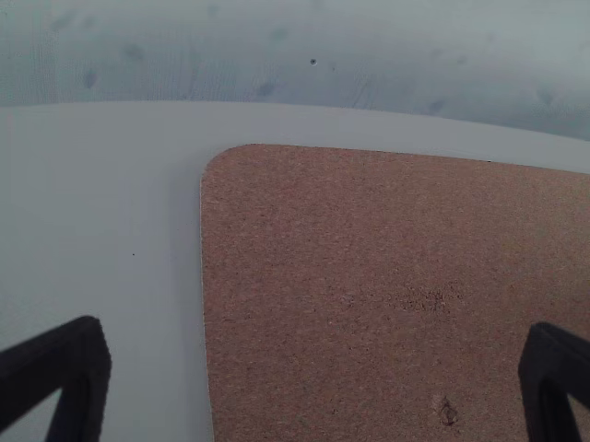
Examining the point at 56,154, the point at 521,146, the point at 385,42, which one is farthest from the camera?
the point at 385,42

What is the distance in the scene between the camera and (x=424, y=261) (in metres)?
0.305

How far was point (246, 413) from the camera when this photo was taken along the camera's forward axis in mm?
225

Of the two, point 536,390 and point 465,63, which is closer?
point 536,390

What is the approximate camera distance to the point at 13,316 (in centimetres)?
22.1

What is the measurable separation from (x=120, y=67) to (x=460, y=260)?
0.519 metres

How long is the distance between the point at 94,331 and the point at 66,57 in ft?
2.016

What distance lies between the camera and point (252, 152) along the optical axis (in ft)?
1.068

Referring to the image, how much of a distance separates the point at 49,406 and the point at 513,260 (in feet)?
0.981

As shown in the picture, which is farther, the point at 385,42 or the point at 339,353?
the point at 385,42

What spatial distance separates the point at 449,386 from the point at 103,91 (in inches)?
23.42

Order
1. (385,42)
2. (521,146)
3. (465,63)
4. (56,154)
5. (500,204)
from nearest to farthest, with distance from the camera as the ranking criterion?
1. (56,154)
2. (500,204)
3. (521,146)
4. (385,42)
5. (465,63)

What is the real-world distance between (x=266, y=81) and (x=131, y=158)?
0.411 metres

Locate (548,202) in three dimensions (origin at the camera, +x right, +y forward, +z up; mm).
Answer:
(187, 373, 23)

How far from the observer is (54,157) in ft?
0.946

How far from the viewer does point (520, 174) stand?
0.383 meters

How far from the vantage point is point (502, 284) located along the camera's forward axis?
0.309 m

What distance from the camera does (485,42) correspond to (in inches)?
26.22

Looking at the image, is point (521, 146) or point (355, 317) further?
point (521, 146)

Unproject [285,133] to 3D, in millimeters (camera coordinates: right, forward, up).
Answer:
(-23, 348, 67)

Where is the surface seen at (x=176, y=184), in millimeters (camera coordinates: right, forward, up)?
(-86, 299, 28)

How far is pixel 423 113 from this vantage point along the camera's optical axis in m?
0.775

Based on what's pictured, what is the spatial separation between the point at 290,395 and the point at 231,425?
0.110 feet
